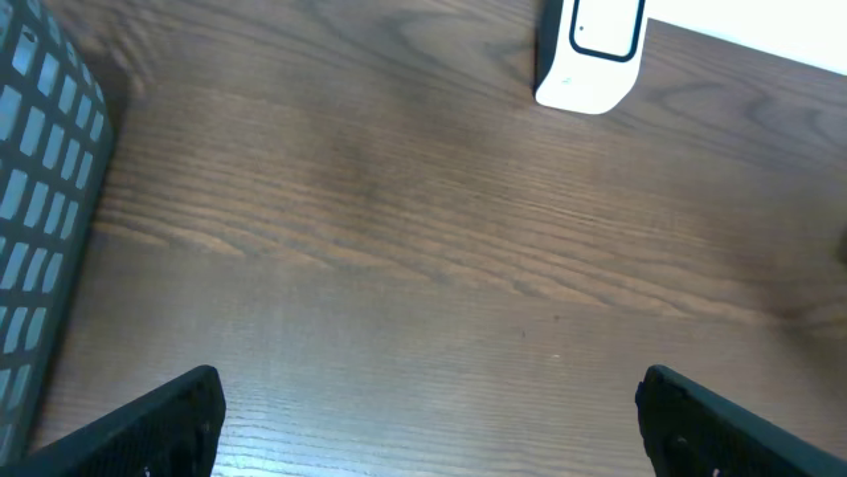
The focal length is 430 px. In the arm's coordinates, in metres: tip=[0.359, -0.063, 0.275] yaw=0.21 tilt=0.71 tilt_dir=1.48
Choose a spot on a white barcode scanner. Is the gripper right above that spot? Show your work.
White barcode scanner: at (589, 28)
Where the gripper would land: (343, 349)
Gap right in the picture: about 0.206 m
Gap up in the picture: about 0.292 m
Picture right, in the arm's axes = (cos(yaw), sin(yaw)) = (cos(0.21), sin(0.21)) = (0.978, 0.208)
Picture up, in the arm's axes = (-sin(yaw), cos(yaw)) = (-0.208, 0.978)
Move = gap right * picture right + gap up * picture up = 0.206 * (0.978, 0.208) + 0.292 * (-0.208, 0.978) = (0.141, 0.328) m
Target = tip + move = (0.359, -0.063) + (0.141, 0.328) = (0.500, 0.265) m
Length of the move = sqrt(0.141^2 + 0.328^2) = 0.357 m
Lined up (within 0.02 m)? 0.357 >= 0.02, so no
